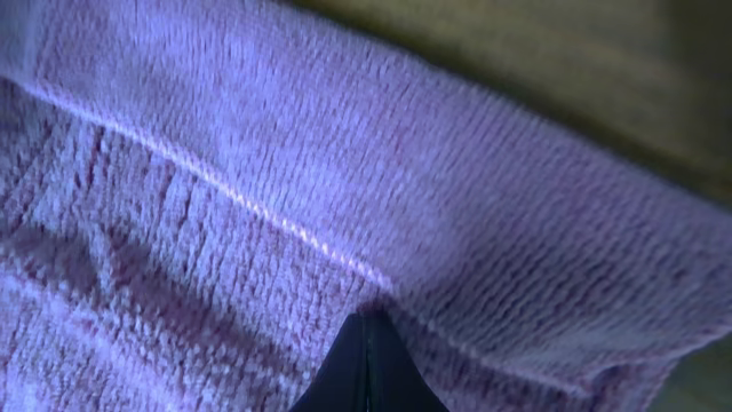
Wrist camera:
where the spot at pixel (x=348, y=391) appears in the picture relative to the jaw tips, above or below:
below
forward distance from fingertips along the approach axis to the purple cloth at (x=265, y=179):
18 millimetres
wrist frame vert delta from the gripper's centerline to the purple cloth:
37 millimetres up
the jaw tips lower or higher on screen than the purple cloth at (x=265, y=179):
lower
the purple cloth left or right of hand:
left
